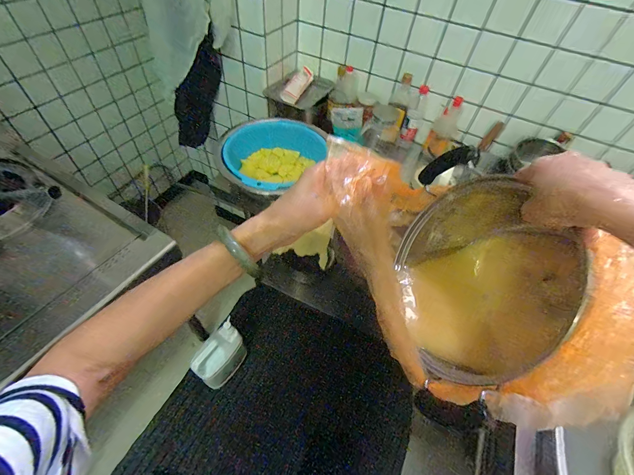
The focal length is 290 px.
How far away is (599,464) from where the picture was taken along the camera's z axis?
0.486m

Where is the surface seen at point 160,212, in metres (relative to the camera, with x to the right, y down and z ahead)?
(-0.877, -0.142, 1.633)

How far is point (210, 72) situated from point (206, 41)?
11.1 centimetres

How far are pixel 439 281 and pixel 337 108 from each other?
2.710 feet

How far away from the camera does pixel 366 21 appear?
3.232 feet

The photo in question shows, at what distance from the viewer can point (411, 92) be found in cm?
103.8

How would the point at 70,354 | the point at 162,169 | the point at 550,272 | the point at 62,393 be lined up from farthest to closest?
the point at 162,169
the point at 550,272
the point at 70,354
the point at 62,393

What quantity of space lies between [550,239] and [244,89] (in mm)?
1115

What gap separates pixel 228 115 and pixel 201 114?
0.358 ft

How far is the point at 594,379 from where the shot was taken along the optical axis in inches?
10.34

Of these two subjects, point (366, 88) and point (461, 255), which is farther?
point (366, 88)

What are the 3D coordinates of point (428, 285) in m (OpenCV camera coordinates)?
(0.184, 0.079, 0.483)

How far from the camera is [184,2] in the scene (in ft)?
2.967

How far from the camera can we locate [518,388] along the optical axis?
27.4 cm

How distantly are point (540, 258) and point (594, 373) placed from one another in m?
0.193

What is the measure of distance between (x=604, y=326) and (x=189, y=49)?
3.829 feet

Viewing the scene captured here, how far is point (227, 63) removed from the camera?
1078 mm

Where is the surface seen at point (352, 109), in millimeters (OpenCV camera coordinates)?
(126, -458, 1042)

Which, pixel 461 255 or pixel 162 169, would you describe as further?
pixel 162 169

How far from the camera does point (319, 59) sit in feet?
3.821

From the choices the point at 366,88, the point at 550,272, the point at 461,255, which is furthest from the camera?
the point at 366,88

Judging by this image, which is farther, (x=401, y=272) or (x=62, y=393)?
(x=401, y=272)

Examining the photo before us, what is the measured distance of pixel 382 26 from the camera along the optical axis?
97.1 cm
